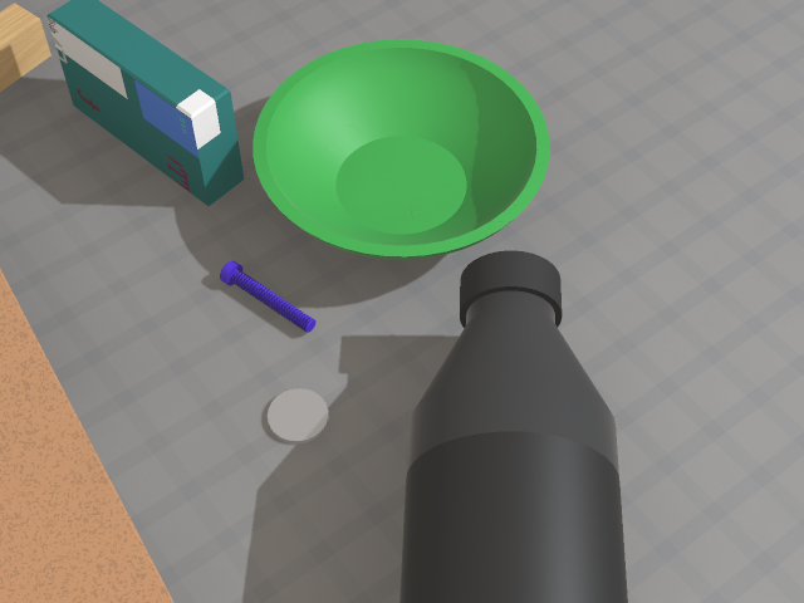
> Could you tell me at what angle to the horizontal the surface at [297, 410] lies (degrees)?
0
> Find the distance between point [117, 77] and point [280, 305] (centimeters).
10
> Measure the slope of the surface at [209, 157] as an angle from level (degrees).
90
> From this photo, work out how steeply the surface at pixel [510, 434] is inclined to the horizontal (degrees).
4
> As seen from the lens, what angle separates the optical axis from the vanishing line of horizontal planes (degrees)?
54
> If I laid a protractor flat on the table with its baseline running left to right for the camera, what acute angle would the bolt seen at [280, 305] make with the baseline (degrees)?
38
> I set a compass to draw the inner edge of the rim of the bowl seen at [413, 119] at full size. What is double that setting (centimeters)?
9
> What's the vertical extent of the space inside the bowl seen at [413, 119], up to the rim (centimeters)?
2
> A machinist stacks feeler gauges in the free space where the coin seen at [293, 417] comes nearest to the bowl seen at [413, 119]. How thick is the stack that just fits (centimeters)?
4
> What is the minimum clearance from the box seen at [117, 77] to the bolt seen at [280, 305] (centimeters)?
3
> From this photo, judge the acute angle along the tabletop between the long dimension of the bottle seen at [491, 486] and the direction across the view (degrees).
87
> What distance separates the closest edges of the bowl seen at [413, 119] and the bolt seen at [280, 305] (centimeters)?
2
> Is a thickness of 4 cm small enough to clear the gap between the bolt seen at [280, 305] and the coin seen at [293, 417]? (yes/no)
No.
